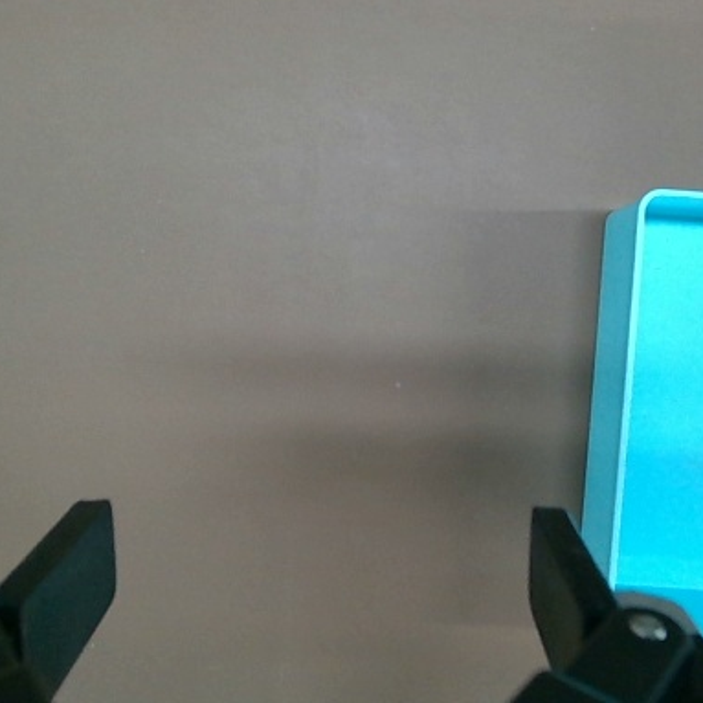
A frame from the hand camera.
**Sideways adjustment for the bin at (x=619, y=373)?
Options: 17.8 centimetres left | 17.8 centimetres right**
17.8 centimetres right

**Depth to the bin at (x=619, y=373), please.
Options: 145.6 centimetres | 47.8 centimetres | 83.4 centimetres | 27.4 centimetres**
47.8 centimetres

